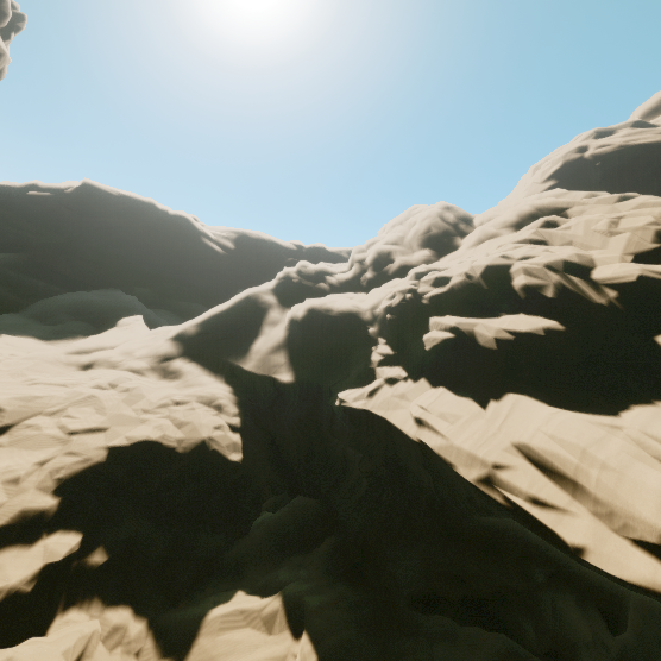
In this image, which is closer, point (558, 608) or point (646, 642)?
point (558, 608)

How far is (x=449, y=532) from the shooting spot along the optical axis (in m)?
14.4

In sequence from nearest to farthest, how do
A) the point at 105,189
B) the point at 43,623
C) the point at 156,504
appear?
the point at 43,623 → the point at 156,504 → the point at 105,189

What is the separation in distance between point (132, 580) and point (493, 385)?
14849mm

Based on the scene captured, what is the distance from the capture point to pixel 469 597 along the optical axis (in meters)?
12.9

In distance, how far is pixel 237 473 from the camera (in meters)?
18.8

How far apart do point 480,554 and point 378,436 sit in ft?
18.5

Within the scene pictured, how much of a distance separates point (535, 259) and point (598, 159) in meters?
55.2

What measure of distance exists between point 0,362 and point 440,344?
73.8 feet

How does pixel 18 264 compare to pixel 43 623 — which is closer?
pixel 43 623

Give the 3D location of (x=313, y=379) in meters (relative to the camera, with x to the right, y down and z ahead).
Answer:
(-0.93, 2.72, 21.15)

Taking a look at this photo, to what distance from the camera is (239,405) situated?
21856 mm

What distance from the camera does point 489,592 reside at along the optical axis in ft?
41.5

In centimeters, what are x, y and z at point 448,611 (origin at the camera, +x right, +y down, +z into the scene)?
(415, 984, 1337)

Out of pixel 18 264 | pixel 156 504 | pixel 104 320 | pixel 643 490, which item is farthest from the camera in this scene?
pixel 18 264

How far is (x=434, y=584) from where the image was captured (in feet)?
43.8

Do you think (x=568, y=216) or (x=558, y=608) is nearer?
(x=558, y=608)

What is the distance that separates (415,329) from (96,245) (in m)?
38.3

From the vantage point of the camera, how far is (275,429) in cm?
2310

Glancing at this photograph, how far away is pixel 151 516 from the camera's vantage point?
53.4ft

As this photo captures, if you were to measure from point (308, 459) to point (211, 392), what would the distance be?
665cm

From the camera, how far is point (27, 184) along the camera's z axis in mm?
38757

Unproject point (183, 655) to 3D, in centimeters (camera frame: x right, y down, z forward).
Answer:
(-478, 1061, 1275)
